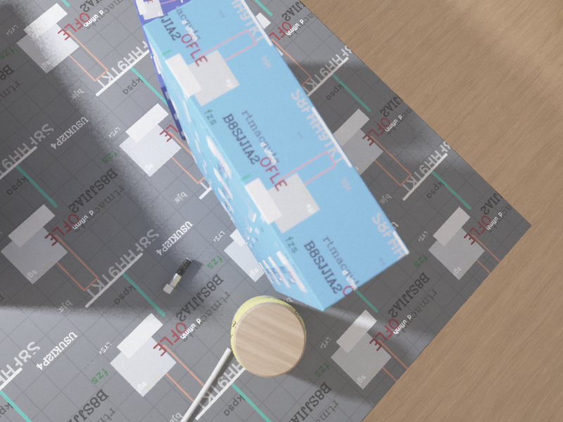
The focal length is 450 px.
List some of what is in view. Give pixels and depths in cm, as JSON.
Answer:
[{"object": "box", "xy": [270, 154], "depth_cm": 24.3}, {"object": "bolt", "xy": [176, 278], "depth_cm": 51.3}, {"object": "jar", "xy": [267, 336], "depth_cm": 43.4}]

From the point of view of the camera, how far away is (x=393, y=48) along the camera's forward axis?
4.417 feet

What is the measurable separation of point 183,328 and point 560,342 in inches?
46.90

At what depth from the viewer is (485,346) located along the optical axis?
1249 millimetres

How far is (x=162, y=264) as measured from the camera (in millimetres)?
526

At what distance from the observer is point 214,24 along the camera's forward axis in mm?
250

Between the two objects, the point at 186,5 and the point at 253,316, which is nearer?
the point at 186,5

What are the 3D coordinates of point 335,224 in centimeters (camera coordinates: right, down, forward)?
(2.9, 0.7, 24.1)

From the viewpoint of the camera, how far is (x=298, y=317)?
17.35 inches

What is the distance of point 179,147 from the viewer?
0.55 meters

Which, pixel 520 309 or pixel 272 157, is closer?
pixel 272 157

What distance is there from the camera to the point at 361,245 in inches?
9.48

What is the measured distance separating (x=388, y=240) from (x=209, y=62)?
0.449 feet

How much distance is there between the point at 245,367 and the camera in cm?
43.0

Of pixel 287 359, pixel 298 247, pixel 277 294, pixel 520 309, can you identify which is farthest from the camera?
pixel 520 309

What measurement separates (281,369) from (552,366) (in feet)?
3.79

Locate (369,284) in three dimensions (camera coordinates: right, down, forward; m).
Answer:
(0.106, 0.088, 0.546)

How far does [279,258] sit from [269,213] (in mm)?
54
